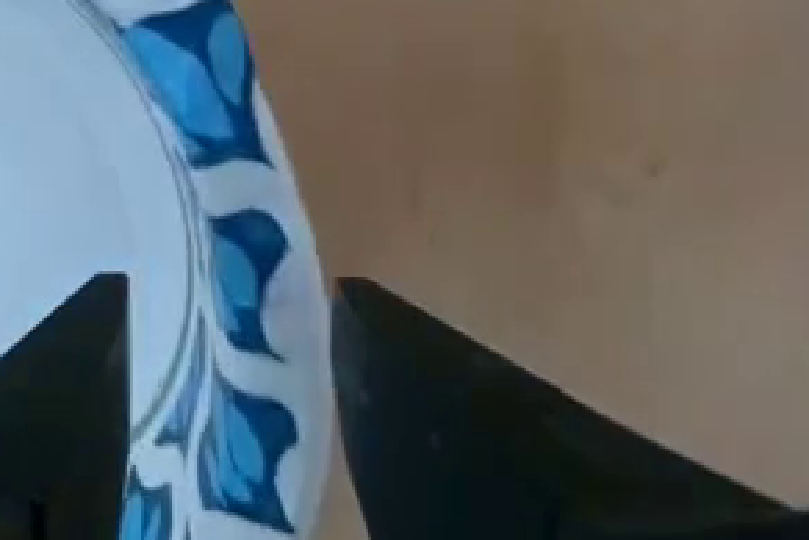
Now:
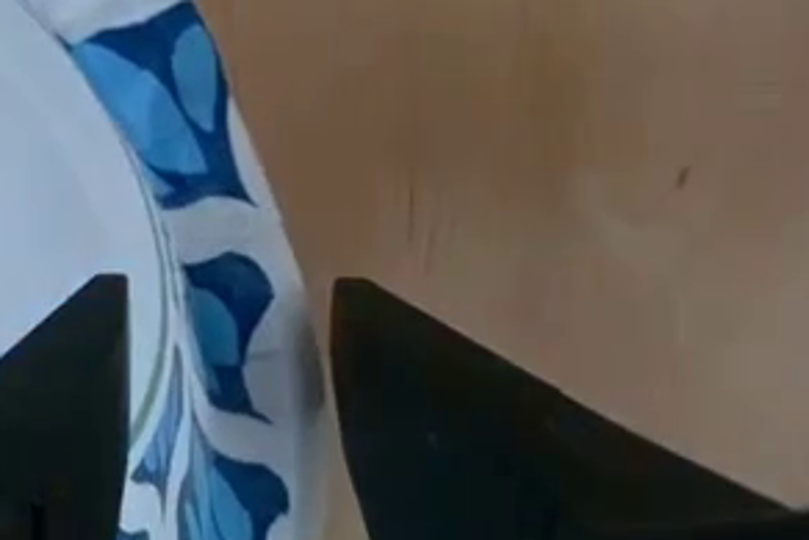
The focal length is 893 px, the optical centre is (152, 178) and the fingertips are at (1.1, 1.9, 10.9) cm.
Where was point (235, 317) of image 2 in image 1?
[255, 267]
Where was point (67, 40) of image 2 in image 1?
[119, 23]
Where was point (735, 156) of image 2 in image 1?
[701, 154]
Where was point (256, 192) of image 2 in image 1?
[275, 157]
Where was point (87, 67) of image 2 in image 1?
[135, 47]
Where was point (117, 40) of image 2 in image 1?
[162, 24]
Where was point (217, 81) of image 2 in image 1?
[245, 61]
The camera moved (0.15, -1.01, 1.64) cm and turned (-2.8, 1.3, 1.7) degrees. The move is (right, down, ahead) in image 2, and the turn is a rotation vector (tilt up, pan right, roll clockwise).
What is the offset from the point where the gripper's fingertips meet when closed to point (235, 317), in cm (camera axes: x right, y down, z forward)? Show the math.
In image 1: (255, 267)
Lens distortion: small
Corrected for the turn = (255, 267) rotated by (2.8, -1.3, -1.7) degrees = (236, 220)
Shift in y = 220 − 317 = -97 px
Pixels from centre = 220 − 178 = 42 px
Depth = (focal length × move down − pixels from centre × move ahead) / shift = (893 × (-1.01) − 42 × 1.64) / (-97) = (-901.93 − 68.88) / (-97) = -970.81 / (-97) = 10.0 cm
Right of the camera = (x − centre x) × depth / focal length = (235 − 152) × 10.0 / 893 = 0.9 cm
Down from the camera = (y − centre y) × depth / focal length = (317 − 178) × 10.0 / 893 = 1.6 cm
From the fingertips = (right, down, depth) − fingertips = (0.9, 1.6, 10.0) − (1.1, 1.9, 10.9) = (-0.2, -0.3, -0.9) cm
Between the fingers? yes
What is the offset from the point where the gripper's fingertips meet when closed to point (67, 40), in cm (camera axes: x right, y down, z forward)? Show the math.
In image 1: (119, 23)
Lens distortion: small
Corrected for the turn = (119, 23) rotated by (2.8, -1.3, -1.7) degrees = (93, -21)
Shift in y = -21 − 40 = -61 px
Pixels from centre = -21 − 178 = -199 px
Depth = (focal length × move down − pixels from centre × move ahead) / shift = (893 × (-1.01) − (-199) × 1.64) / (-61) = (-901.93 − (-326.36)) / (-61) = -575.57 / (-61) = 9.4 cm
Right of the camera = (x − centre x) × depth / focal length = (67 − 152) × 9.4 / 893 = -0.9 cm
Down from the camera = (y − centre y) × depth / focal length = (40 − 178) × 9.4 / 893 = -1.5 cm
From the fingertips = (right, down, depth) − fingertips = (-0.9, -1.5, 9.4) − (1.1, 1.9, 10.9) = (-2.0, -3.4, -1.5) cm
Between the fingers? no
